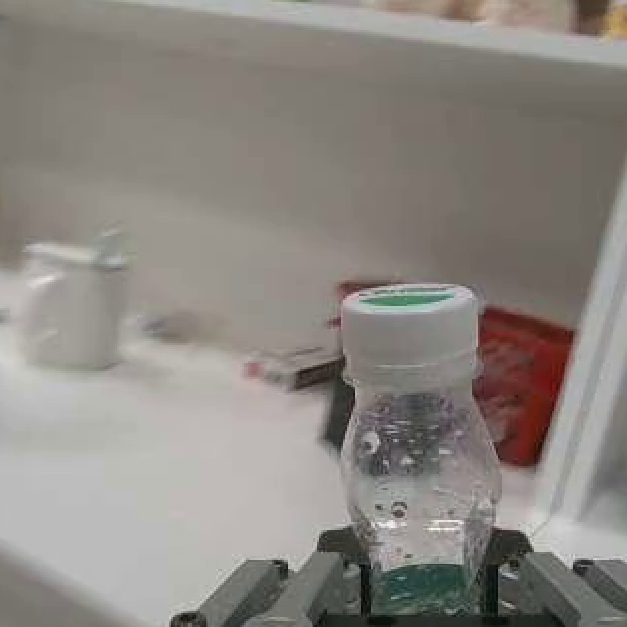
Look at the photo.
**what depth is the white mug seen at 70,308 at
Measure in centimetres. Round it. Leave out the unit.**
67

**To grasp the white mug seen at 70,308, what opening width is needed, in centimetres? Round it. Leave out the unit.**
8

